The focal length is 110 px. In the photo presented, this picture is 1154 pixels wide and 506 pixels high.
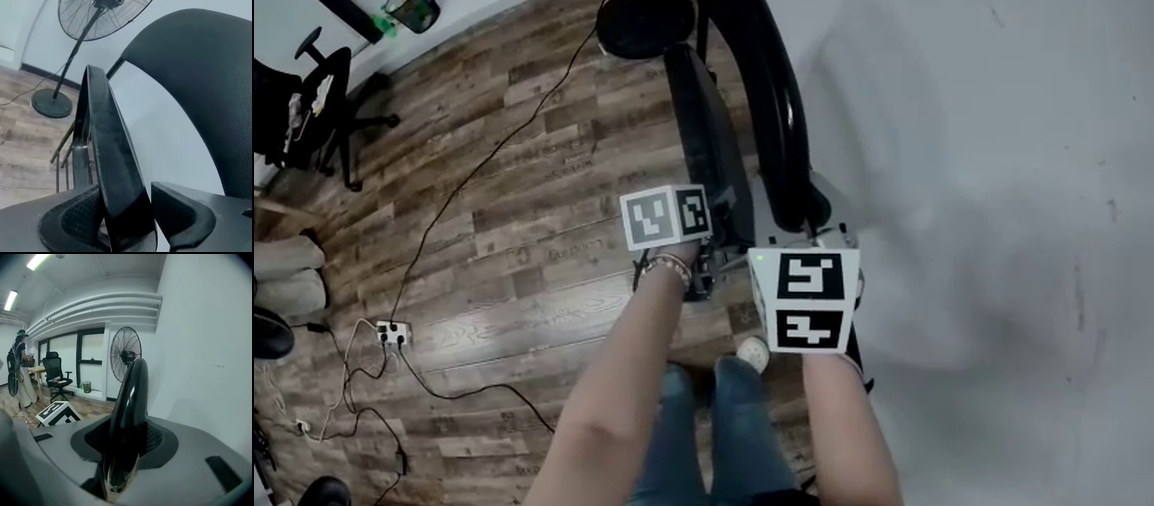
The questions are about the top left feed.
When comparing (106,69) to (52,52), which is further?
(106,69)

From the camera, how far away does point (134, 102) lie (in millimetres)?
717

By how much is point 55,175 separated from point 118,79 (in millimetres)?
893

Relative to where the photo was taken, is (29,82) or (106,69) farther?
(106,69)

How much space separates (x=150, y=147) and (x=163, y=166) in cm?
11.8

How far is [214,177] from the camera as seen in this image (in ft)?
1.020

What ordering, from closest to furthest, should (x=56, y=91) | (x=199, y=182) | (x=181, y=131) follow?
(x=199, y=182)
(x=181, y=131)
(x=56, y=91)

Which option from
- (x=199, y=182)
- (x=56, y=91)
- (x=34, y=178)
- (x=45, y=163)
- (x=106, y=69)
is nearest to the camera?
(x=199, y=182)

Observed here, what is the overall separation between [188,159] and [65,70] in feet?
3.397

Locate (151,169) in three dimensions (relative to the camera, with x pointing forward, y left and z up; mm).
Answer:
(511, -125, -214)

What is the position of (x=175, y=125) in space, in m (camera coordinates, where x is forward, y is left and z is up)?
(0.479, -0.226, 0.004)

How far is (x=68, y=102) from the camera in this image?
3.552ft

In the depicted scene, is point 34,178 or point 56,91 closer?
point 34,178

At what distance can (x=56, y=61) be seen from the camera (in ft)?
3.373

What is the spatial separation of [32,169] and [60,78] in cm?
74.4

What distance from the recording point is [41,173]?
0.563 m

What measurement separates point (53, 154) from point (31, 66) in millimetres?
1065

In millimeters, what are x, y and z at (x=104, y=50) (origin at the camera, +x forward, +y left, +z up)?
(1103, 235, 857)

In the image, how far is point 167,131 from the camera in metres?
0.504

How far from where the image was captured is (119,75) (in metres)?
0.950

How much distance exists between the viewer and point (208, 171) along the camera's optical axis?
0.333 meters

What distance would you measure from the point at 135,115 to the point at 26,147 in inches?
29.90

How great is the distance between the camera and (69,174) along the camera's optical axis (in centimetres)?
67.8
